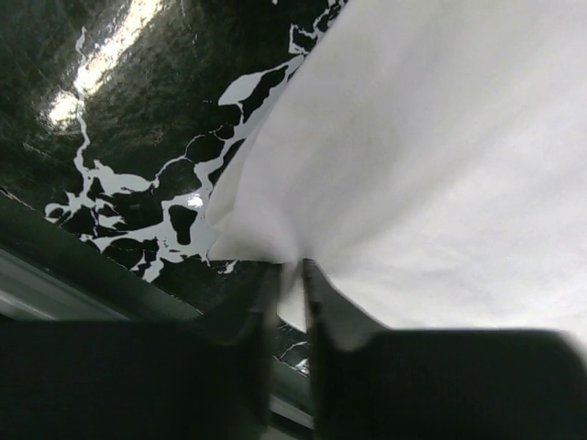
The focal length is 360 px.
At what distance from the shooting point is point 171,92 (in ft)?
0.369

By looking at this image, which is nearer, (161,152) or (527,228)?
(161,152)

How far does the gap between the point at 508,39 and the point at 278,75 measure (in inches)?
3.06

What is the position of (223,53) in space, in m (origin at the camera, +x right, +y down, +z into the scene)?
(-0.022, -0.052, 0.109)

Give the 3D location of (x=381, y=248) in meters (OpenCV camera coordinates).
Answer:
(0.036, 0.011, 0.151)

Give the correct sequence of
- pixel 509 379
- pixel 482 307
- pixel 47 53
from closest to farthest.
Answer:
pixel 509 379 < pixel 47 53 < pixel 482 307

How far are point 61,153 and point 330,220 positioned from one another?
0.317 ft

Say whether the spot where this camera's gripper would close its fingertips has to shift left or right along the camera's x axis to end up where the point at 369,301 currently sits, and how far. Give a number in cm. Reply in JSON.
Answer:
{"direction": "right", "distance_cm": 3.6}

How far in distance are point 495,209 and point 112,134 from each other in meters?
0.152

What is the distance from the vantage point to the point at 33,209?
0.415 feet

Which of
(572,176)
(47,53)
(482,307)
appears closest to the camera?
(47,53)

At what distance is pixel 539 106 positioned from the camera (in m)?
0.131

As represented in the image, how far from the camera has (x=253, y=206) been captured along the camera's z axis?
5.21 inches

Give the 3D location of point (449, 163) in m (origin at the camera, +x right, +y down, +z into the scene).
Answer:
(0.060, -0.023, 0.137)

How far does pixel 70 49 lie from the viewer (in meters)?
0.103

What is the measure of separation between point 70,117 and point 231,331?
0.292 feet

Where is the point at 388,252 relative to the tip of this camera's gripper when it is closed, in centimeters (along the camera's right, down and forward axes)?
(4.2, -0.7, 0.4)

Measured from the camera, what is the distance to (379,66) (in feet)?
0.379

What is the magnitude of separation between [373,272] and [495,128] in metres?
0.074

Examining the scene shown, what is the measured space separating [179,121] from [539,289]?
187 millimetres

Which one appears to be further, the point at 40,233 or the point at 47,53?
the point at 40,233

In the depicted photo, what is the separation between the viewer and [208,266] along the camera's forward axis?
14.8cm

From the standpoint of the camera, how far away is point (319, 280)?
117 millimetres

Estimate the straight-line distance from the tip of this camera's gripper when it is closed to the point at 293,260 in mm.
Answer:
6

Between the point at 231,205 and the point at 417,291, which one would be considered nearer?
the point at 231,205

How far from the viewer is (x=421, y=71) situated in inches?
4.66

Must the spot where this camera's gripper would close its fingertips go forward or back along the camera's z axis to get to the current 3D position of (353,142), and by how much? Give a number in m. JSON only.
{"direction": "back", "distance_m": 0.022}
